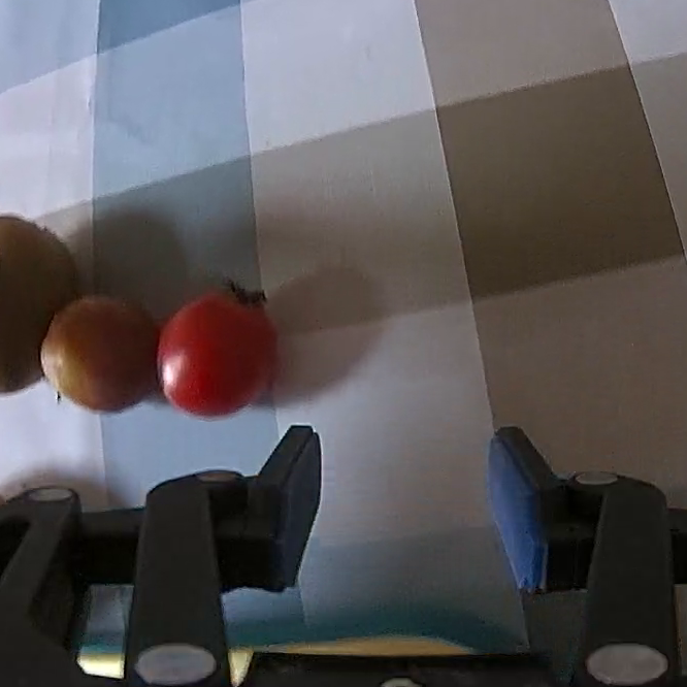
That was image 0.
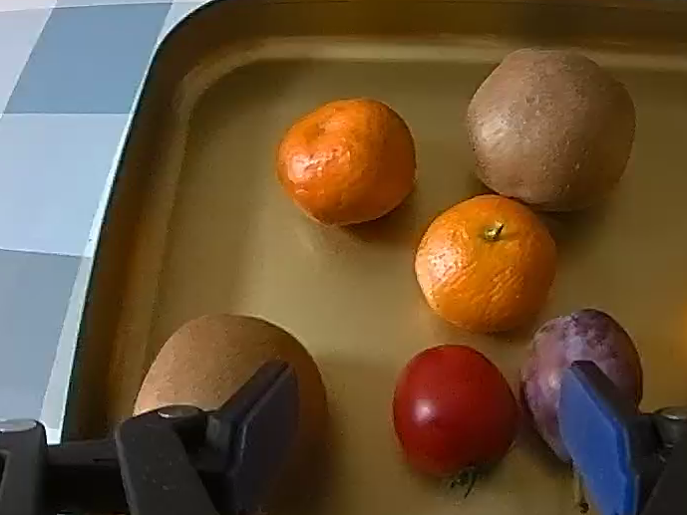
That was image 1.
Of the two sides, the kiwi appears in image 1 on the right.
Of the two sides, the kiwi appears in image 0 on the left.
